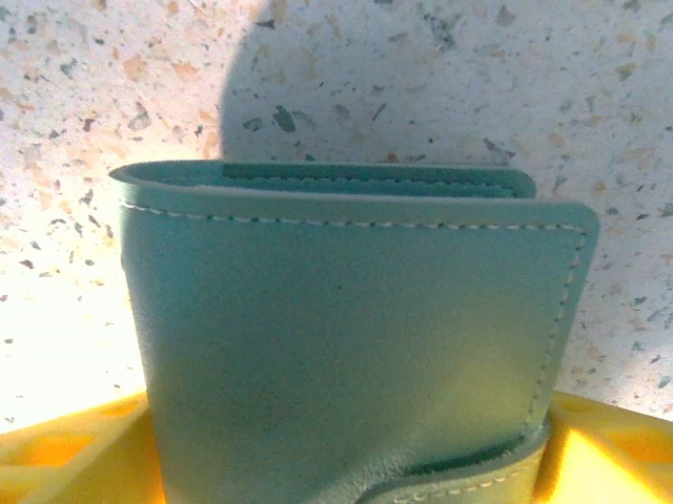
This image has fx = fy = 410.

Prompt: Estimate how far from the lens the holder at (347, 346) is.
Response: Roughly 5.8 centimetres.

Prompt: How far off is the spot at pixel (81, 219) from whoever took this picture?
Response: Roughly 8.3 centimetres.

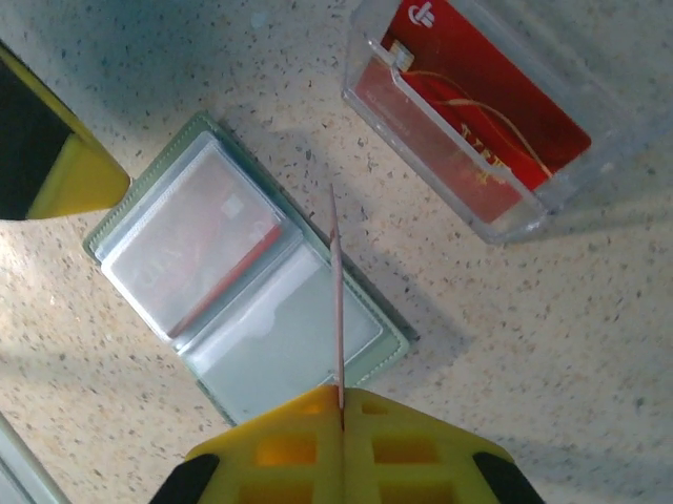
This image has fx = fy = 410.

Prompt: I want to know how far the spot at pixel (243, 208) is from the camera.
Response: Roughly 20.1 centimetres.

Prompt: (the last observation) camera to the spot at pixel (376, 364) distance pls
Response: Roughly 20.0 centimetres.

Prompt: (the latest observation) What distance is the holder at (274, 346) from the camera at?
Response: Roughly 20.9 centimetres.

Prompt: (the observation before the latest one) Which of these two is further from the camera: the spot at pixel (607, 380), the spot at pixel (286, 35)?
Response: The spot at pixel (607, 380).

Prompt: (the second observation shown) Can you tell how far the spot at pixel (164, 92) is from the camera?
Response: Roughly 21.8 centimetres.

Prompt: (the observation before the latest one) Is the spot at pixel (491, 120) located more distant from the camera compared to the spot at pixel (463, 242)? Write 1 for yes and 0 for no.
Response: 1

